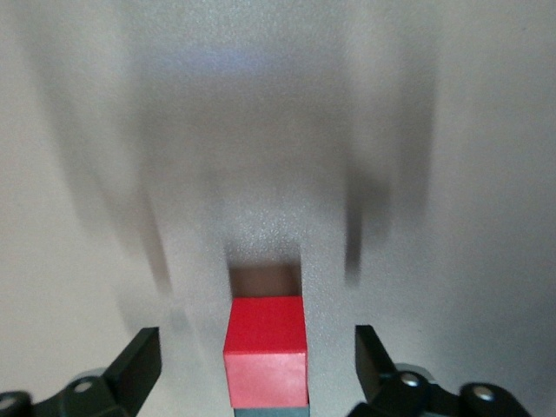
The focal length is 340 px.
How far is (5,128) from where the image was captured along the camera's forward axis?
0.132m

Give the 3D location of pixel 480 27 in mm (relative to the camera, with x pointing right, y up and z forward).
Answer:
(74, 67, 123)

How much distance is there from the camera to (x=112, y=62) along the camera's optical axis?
0.406 ft

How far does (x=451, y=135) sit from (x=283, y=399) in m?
0.131

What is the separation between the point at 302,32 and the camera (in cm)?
12.2

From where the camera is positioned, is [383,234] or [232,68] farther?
[383,234]

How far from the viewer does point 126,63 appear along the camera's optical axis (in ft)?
0.407

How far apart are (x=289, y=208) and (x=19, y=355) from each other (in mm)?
167

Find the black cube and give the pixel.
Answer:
(271, 410)

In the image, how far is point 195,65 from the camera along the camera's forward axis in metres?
0.125

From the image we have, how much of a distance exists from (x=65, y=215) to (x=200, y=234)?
0.196ft

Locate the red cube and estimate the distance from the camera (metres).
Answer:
(265, 348), 0.136 metres

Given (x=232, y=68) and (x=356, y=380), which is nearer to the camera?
(x=232, y=68)

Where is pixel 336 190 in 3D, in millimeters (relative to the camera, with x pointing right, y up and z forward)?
(25, 8, 147)

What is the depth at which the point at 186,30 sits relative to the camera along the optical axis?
120 mm

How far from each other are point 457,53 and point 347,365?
0.536 feet

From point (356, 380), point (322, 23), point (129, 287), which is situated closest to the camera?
point (322, 23)

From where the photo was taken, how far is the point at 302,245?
0.158 meters

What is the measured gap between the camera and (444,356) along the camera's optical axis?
0.624ft
